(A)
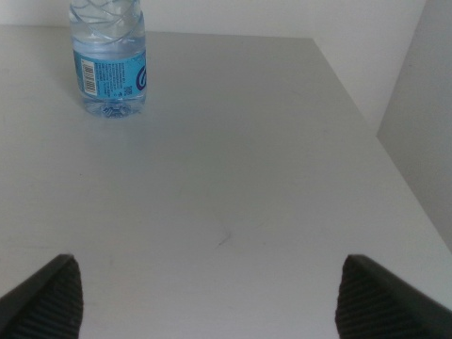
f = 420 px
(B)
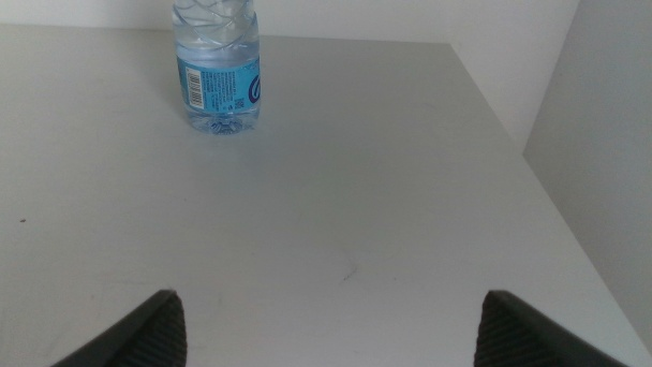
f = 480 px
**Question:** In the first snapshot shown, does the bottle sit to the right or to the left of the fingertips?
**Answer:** left

